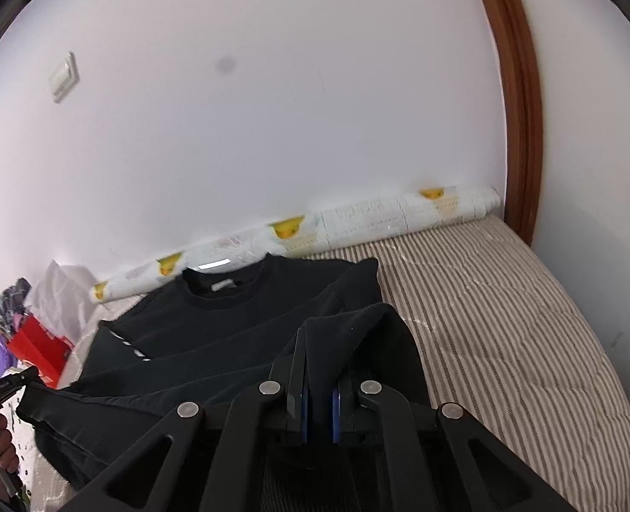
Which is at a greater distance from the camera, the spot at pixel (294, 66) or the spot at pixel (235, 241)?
The spot at pixel (235, 241).
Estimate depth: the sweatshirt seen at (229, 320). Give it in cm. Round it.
35 cm.
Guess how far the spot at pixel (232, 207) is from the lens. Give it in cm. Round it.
45 cm.
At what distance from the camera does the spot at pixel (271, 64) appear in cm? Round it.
33 cm.
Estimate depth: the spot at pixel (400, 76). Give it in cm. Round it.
34 cm.
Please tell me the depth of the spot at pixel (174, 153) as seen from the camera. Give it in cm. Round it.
39 cm.
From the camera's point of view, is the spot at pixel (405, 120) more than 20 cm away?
Yep.
